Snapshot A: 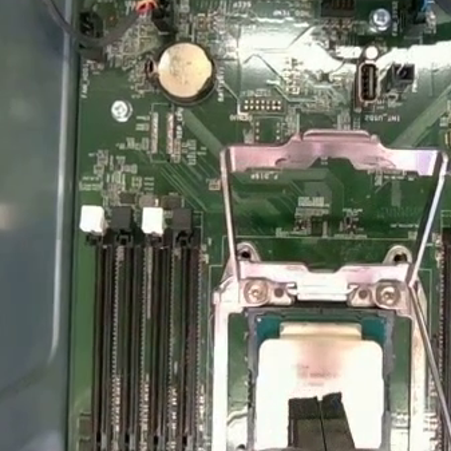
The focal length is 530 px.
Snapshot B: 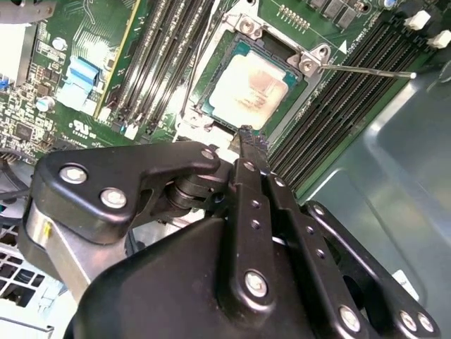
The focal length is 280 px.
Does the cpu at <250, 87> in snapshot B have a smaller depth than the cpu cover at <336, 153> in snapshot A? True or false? false
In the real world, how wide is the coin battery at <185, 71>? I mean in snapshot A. 21mm
